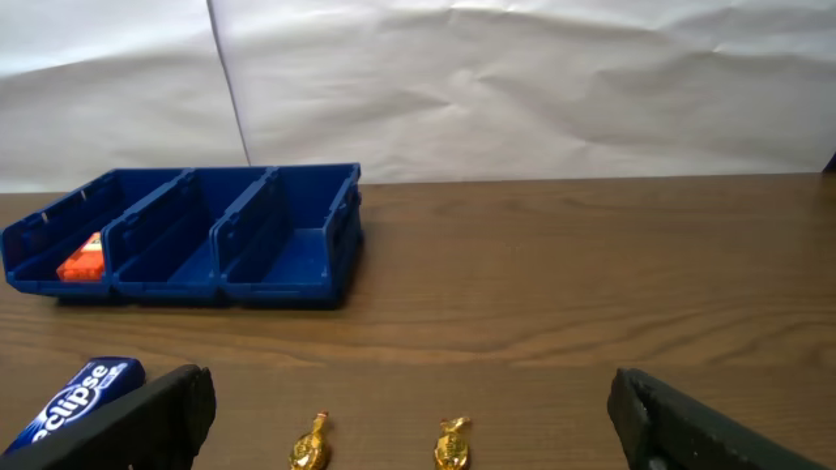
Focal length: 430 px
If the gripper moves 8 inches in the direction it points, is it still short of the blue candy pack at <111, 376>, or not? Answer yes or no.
No.

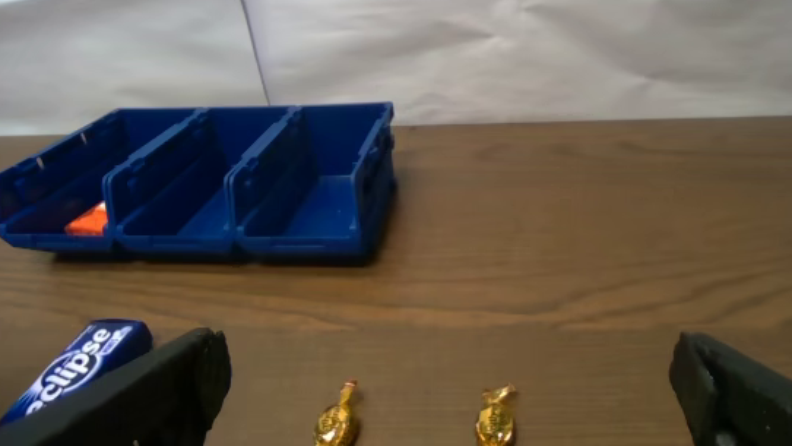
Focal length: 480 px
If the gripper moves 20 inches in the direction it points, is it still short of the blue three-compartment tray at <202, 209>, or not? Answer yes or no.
No.

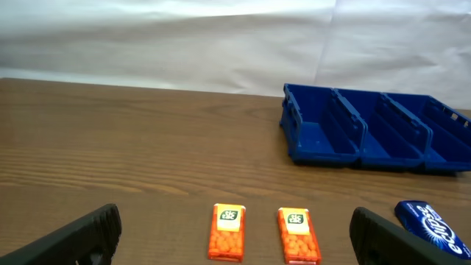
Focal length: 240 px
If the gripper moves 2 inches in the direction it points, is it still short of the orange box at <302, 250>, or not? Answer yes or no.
Yes.

